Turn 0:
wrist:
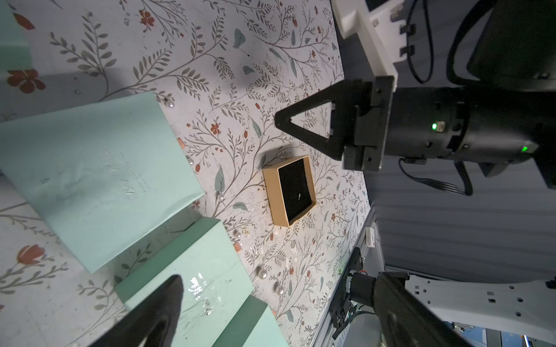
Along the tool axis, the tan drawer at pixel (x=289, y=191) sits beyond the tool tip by 204 millimetres.
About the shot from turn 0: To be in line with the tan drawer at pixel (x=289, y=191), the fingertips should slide 19 millimetres right.
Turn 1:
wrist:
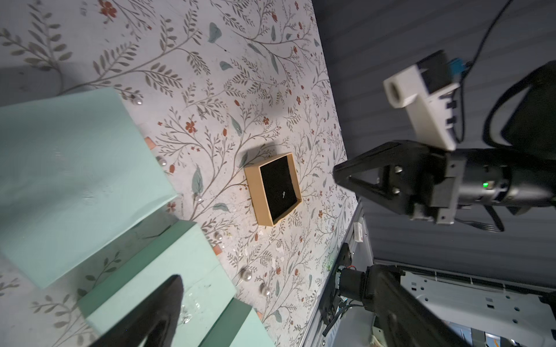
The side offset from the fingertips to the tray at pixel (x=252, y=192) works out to 36 millimetres left.
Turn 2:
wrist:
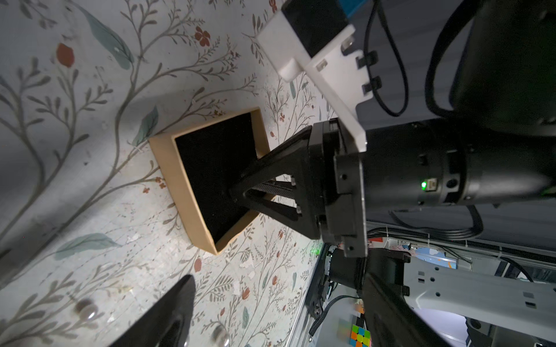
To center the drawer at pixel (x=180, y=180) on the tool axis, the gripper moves 63 millimetres left and 27 millimetres up.
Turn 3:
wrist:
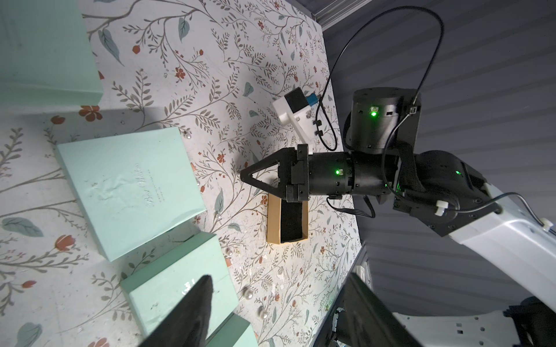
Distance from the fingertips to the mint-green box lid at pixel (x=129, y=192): 154 millimetres.
